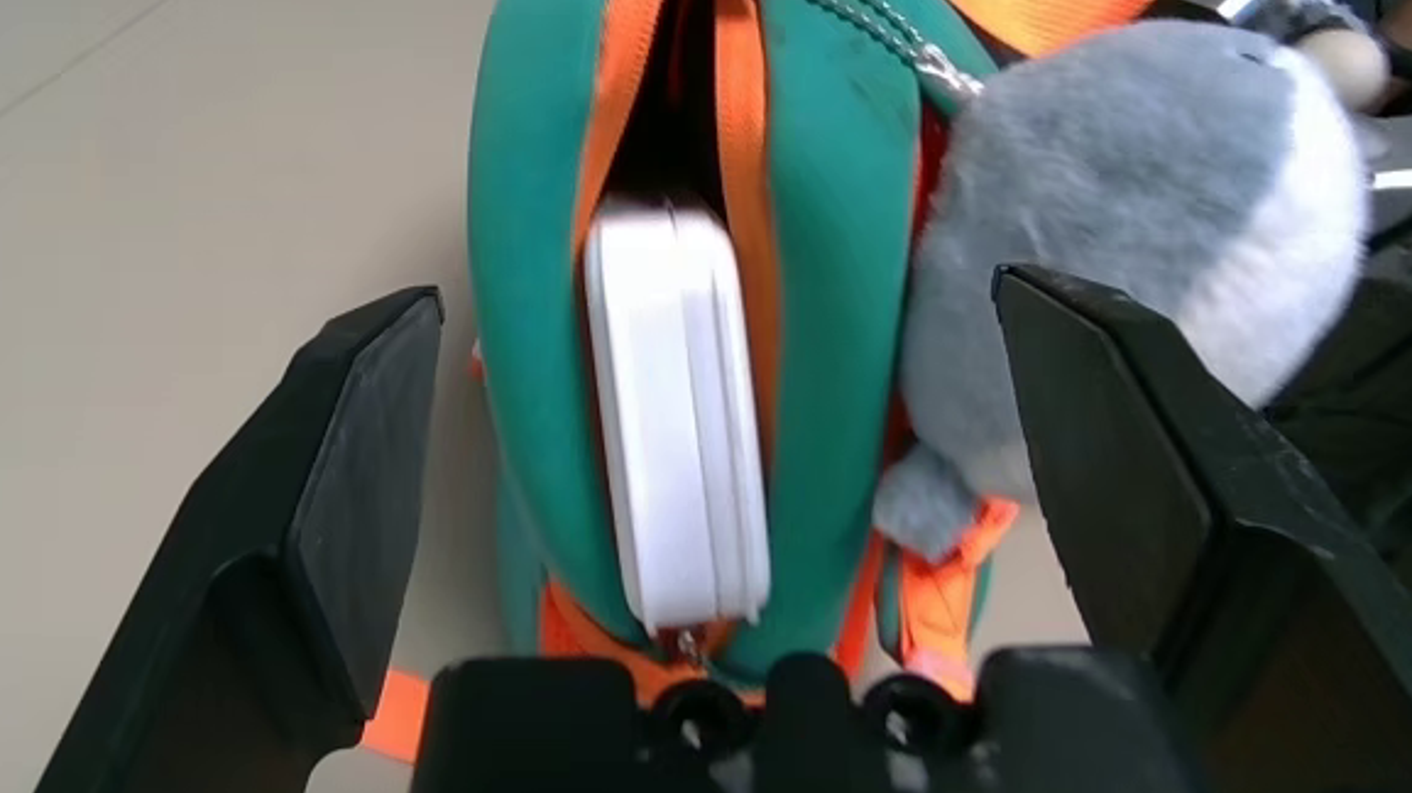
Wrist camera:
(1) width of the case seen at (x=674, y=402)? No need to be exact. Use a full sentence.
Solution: The true width of the case seen at (x=674, y=402) is 0.03 m.
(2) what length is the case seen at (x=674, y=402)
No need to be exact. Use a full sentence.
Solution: The real-world length of the case seen at (x=674, y=402) comes to approximately 0.08 m.
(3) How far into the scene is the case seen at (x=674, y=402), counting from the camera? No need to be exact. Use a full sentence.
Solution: The estimated depth of the case seen at (x=674, y=402) from the camera is 0.18 m.
